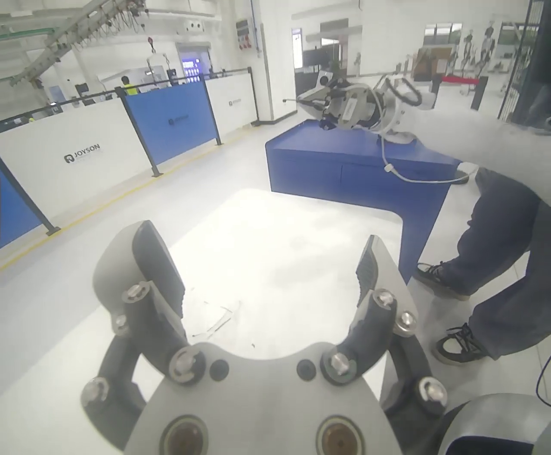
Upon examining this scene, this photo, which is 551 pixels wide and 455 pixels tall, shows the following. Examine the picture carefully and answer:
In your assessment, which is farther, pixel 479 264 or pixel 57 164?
pixel 57 164

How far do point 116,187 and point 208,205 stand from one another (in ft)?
5.578

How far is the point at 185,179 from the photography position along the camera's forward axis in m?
2.847

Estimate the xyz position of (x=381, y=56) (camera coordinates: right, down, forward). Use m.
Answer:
(2.519, -3.772, 4.293)

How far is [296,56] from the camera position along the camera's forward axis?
477.3 cm

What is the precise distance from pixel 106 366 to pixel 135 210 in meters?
2.716

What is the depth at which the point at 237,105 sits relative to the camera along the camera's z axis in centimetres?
408.7

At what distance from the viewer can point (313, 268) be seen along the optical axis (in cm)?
49.9

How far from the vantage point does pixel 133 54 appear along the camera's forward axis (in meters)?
3.696

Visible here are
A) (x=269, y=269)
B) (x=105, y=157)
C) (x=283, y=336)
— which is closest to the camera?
(x=283, y=336)

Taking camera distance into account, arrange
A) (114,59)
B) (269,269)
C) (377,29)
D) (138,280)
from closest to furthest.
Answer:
1. (138,280)
2. (269,269)
3. (114,59)
4. (377,29)

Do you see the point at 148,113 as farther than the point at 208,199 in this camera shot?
Yes

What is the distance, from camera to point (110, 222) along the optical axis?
2.192 meters

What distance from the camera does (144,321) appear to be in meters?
0.070

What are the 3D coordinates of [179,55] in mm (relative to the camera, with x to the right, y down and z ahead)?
(-1801, -3511, 4007)

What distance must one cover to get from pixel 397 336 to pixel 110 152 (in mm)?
3348

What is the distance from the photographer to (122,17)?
3.230m

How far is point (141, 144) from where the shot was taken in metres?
2.811

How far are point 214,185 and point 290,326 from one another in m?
2.408

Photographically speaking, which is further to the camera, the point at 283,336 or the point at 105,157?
the point at 105,157

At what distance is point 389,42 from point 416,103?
581.0 cm

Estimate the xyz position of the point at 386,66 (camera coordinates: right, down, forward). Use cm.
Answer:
(264.6, -358.4, 435.0)

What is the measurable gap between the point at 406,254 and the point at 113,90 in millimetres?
3399
